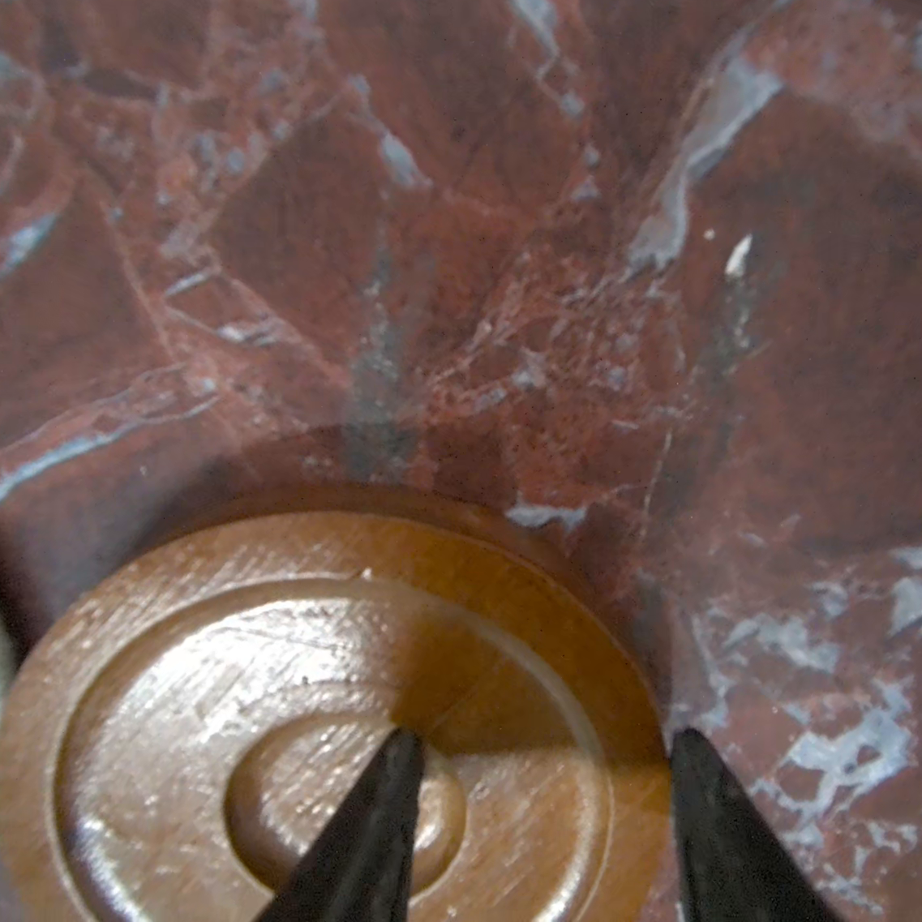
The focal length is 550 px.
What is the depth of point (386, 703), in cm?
8.8
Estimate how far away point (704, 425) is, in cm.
8.8
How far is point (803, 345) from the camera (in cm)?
8.6
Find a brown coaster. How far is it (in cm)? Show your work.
Position in the image: (208, 701)
Endpoints: (6, 710), (654, 710)
Size in pixels = 654 - 6 = 648 px
Physical size ≈ 9.8 cm
Distance from the camera = focal length × physical size / size in pixels = 550 × 9.8 / 648 = 8.3 cm
